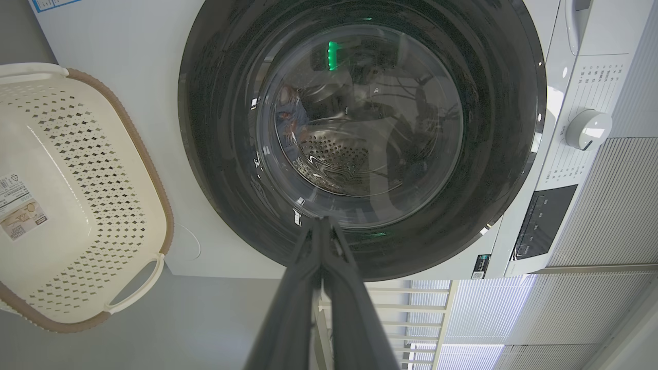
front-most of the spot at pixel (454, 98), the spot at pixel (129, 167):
the spot at pixel (454, 98)
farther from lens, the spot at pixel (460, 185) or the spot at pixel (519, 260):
the spot at pixel (519, 260)
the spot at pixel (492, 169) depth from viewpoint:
13 in
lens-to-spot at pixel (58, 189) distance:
14 in
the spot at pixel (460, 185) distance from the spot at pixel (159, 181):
18 in
